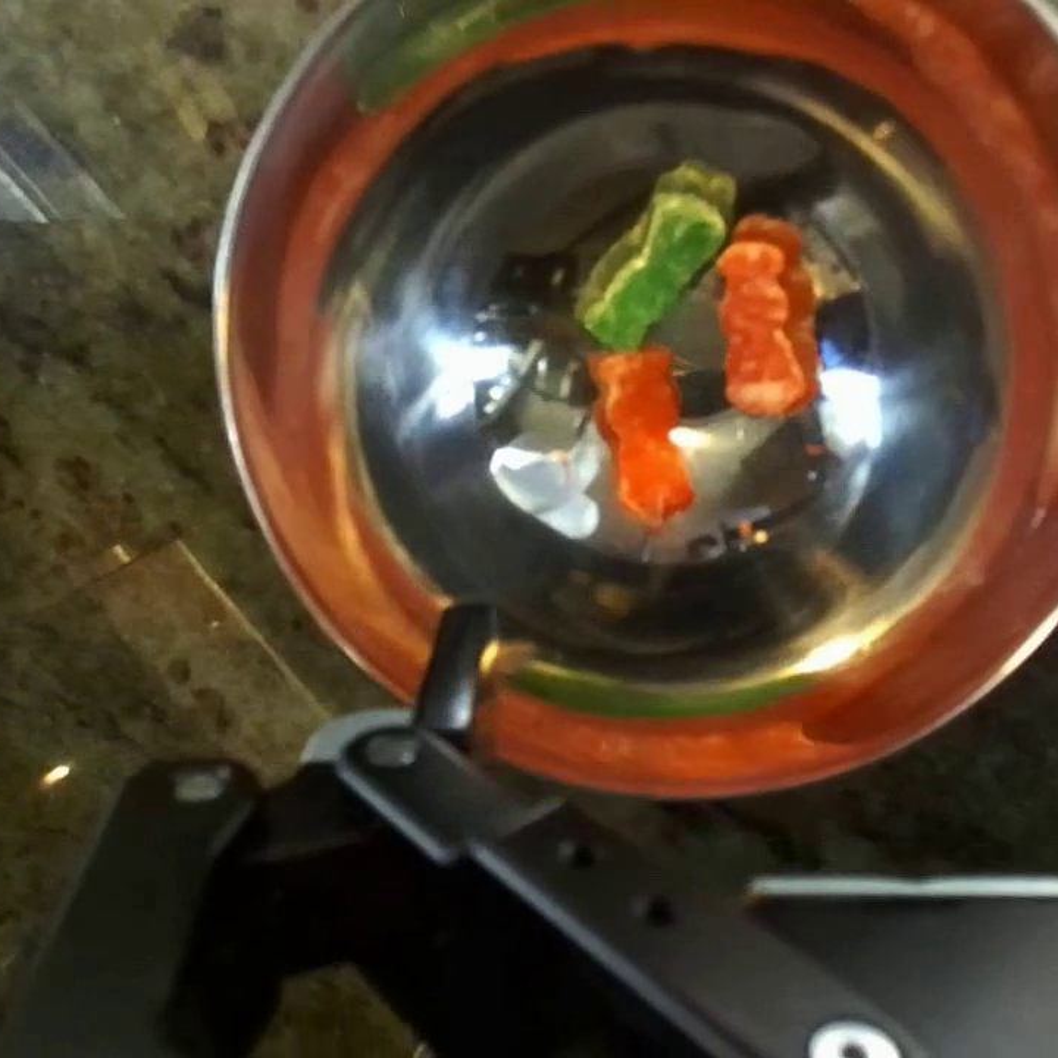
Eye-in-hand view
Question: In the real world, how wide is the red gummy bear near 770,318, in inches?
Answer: 0.6 inches.

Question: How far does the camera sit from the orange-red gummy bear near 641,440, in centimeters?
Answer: 19.4 centimeters.

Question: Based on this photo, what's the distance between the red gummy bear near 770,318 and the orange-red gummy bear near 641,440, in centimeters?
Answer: 3.1 centimeters.

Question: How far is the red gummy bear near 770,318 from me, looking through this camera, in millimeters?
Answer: 186 millimeters.

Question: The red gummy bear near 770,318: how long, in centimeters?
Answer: 3.4 centimeters.

